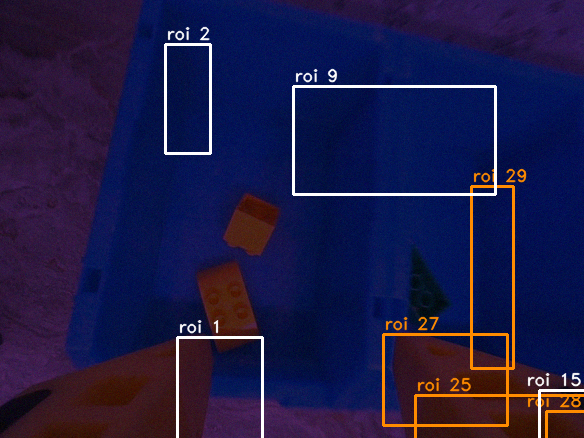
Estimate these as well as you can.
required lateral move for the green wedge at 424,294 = right
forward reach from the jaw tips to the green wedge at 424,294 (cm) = 16.6
